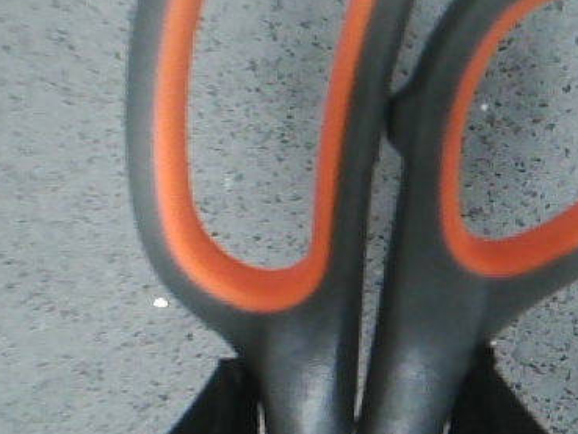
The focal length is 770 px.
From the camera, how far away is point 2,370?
33.1cm

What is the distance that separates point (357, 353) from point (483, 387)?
2.1 cm

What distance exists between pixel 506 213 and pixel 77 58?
0.544ft

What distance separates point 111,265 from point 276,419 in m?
0.194

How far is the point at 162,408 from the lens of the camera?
30.2 cm

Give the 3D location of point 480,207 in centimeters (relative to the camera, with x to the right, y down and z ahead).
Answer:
(6.0, -0.3, 23.9)

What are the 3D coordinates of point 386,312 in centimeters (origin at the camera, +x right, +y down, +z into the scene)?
(1.4, 1.4, 11.4)

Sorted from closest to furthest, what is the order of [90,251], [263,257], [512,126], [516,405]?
1. [516,405]
2. [512,126]
3. [263,257]
4. [90,251]

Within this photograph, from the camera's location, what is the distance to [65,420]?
32.2 centimetres

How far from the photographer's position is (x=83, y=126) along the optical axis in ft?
0.972

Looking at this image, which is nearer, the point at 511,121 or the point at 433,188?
the point at 433,188

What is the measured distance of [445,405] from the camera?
118mm

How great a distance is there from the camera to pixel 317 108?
25.7 cm

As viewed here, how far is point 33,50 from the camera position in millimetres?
300

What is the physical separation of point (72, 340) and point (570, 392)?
189 millimetres

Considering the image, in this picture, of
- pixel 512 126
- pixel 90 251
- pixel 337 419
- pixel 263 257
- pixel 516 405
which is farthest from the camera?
pixel 90 251

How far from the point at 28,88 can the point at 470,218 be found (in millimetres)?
175

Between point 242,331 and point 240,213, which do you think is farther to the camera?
point 240,213

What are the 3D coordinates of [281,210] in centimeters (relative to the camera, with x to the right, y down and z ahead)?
(-0.3, -0.2, 26.9)

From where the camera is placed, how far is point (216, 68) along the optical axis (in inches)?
10.64

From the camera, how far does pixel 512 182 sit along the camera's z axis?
23.4 centimetres

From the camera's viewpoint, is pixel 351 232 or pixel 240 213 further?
pixel 240 213

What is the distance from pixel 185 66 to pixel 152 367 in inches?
7.90
